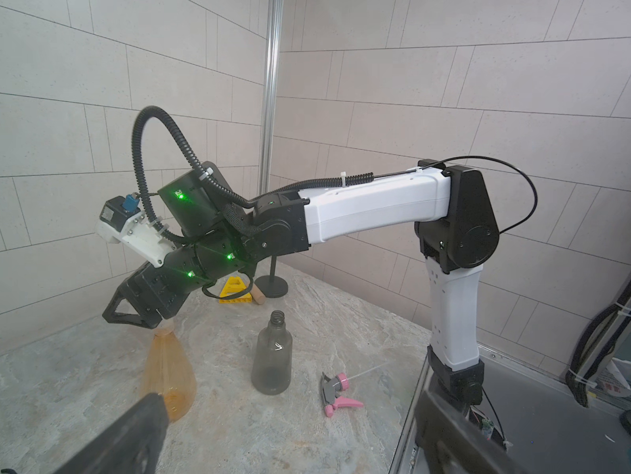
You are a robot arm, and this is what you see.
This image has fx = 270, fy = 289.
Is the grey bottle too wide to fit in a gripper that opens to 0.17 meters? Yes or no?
No.
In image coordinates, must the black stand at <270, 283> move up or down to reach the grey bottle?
Down.
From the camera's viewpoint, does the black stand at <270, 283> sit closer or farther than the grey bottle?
Farther.
